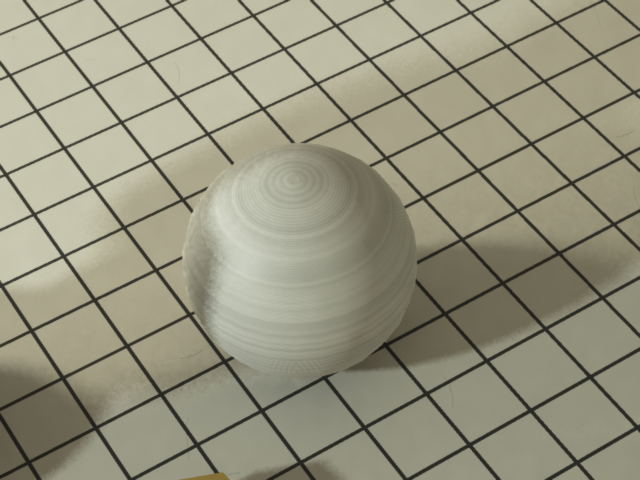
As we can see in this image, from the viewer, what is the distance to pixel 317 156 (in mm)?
465

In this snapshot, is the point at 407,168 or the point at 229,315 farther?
the point at 407,168

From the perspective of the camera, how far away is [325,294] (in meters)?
0.449

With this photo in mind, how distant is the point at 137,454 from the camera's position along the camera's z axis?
0.479 meters

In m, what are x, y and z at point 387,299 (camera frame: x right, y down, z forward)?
(0.018, 0.016, 0.460)

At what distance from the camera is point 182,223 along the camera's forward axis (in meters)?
0.537

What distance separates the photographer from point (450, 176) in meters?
0.546

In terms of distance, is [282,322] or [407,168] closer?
[282,322]

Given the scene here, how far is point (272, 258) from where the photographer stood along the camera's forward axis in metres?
0.448

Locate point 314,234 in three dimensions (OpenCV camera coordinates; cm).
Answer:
(-0.1, -0.1, 44.8)

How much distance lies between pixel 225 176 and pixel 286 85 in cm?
11.5

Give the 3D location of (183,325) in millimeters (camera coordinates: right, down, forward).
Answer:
(-41, 26, 510)

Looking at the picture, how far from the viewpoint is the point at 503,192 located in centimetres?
54.0

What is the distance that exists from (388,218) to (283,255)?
0.109 feet

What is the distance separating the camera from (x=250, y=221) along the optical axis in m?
0.452

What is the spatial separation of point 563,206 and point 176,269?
0.406 feet

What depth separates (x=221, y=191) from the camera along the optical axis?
1.522ft

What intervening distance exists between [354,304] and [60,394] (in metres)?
0.099

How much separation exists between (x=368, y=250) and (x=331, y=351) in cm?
3.0

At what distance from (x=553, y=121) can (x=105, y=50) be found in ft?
0.520

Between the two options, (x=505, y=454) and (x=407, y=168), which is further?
(x=407, y=168)
